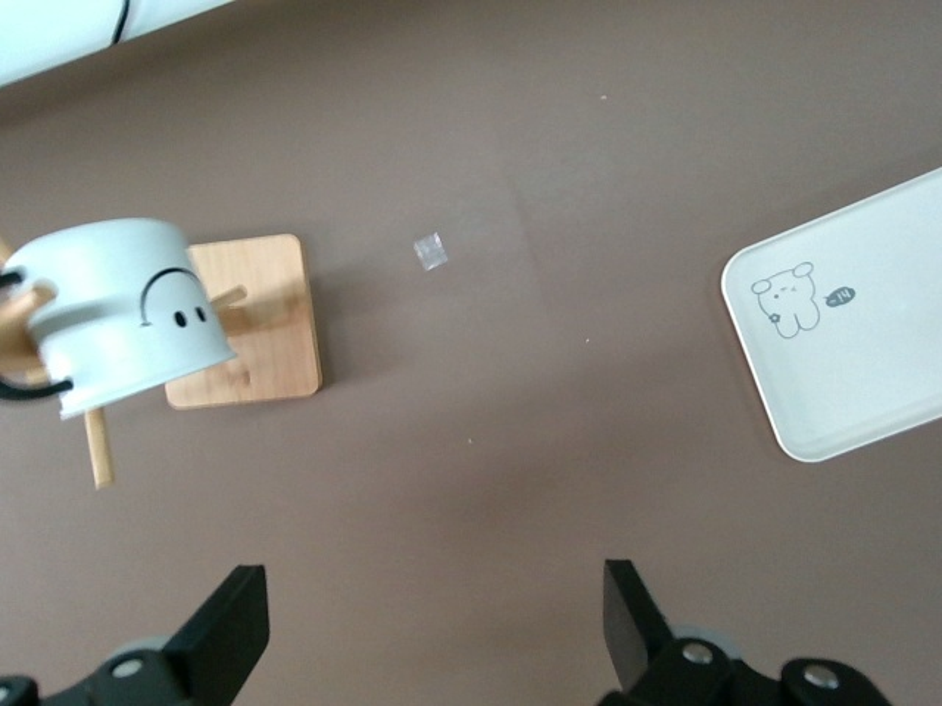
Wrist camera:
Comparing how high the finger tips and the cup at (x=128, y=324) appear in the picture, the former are lower.
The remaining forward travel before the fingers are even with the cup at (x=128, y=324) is 0.126 m.
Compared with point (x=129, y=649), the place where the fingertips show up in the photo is higher.
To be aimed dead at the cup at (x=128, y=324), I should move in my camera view up.
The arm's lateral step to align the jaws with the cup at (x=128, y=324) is 0.164 m left.
